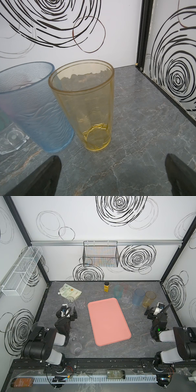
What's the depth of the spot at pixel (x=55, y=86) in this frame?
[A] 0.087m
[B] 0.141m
B
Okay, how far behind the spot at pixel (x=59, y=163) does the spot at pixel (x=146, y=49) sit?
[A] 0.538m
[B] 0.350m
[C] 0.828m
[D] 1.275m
B
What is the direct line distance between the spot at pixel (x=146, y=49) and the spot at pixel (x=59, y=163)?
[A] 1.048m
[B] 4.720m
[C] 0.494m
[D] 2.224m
C
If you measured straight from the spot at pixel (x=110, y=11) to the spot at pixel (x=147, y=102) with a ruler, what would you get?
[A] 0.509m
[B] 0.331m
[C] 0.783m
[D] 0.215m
B
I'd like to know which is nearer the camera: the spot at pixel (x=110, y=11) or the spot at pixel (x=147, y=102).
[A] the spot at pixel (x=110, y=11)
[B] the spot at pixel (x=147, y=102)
B
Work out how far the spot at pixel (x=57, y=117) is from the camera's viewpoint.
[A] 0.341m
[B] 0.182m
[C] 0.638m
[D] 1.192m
B
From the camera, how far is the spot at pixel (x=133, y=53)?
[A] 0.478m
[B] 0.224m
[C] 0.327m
A
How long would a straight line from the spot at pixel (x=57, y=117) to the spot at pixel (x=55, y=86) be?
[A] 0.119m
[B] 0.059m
B
